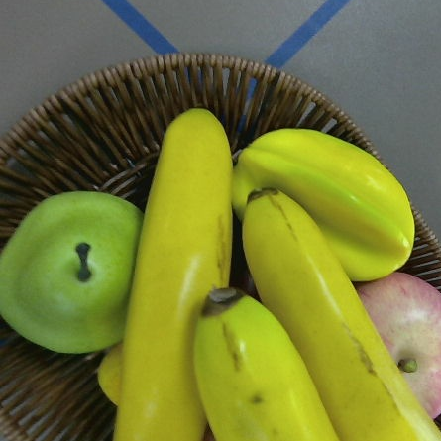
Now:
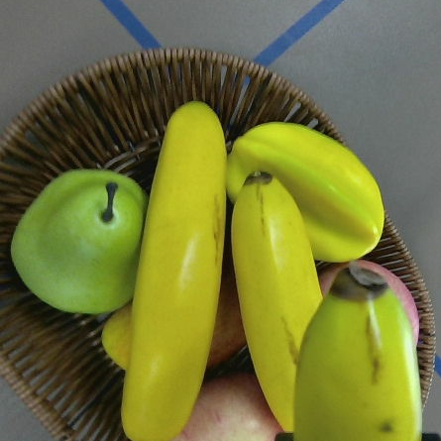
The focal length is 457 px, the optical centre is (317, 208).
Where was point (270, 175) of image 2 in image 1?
moved
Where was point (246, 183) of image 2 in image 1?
moved
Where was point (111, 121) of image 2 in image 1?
moved
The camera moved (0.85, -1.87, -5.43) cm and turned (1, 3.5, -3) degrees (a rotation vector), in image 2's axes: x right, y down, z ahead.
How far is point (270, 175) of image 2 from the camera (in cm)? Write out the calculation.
Same point in image 1: it moved, so can't triangulate
Depth by eye: about 23.8 cm
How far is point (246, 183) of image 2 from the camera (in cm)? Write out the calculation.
Same point in image 1: it moved, so can't triangulate
Depth by eye: about 23.6 cm
